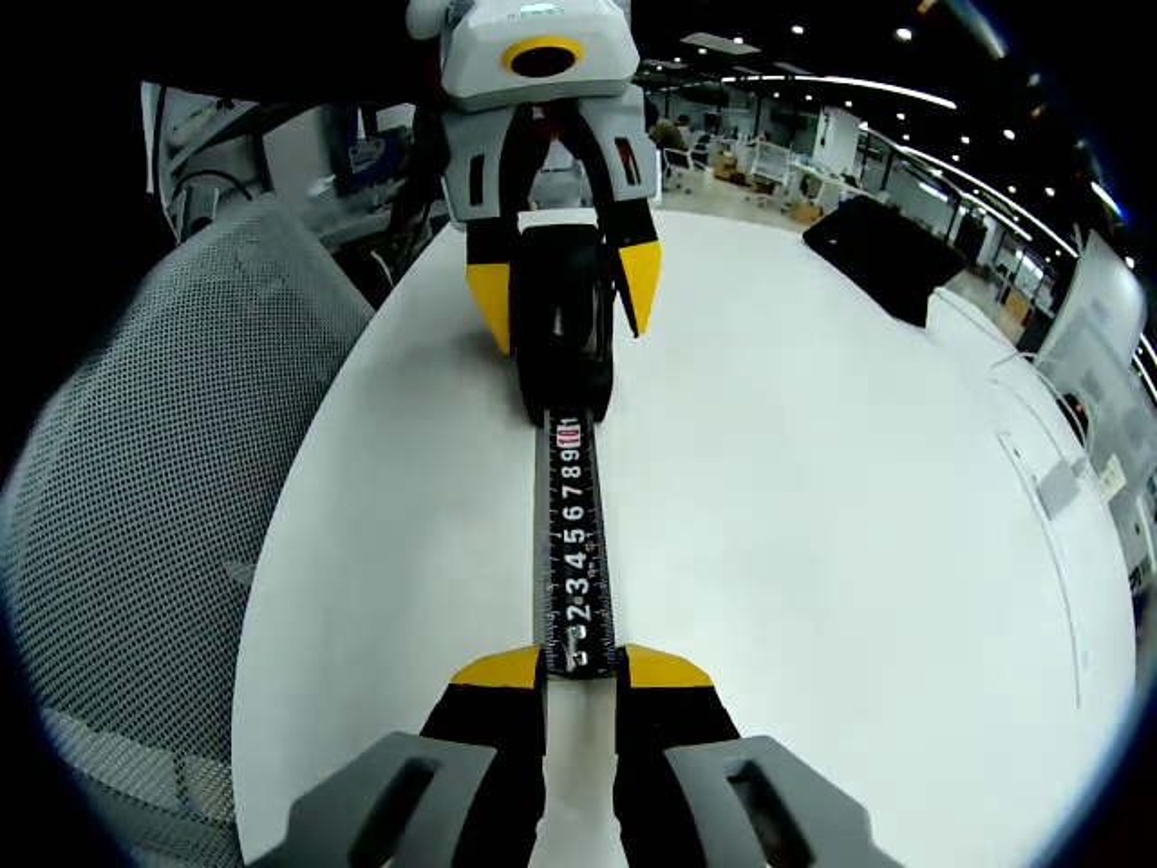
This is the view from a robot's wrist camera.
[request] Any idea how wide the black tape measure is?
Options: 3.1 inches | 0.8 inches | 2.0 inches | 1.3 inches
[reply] 0.8 inches
